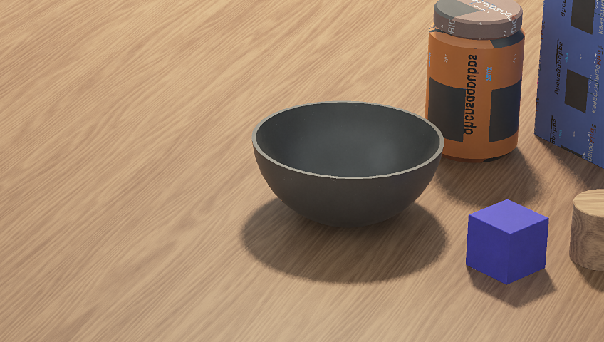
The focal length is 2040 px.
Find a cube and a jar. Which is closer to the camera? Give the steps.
Cube: at (506, 241), depth: about 135.2 cm
Jar: at (475, 77), depth: about 150.6 cm
Depths: 135.2 < 150.6
Closer: cube
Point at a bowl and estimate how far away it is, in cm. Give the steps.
Position in the image: (347, 153)
Opposite edges: (256, 159), (437, 168)
Apparent size = sqrt((437 - 256)^2 + (168 - 159)^2) = 181 px
Physical size: about 12.6 cm
Depth = focal length * physical size / apparent size = 2040 * 12.6 / 181 = 142.0 cm
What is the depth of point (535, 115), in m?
1.628
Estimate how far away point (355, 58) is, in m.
1.732
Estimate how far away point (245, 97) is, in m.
1.648
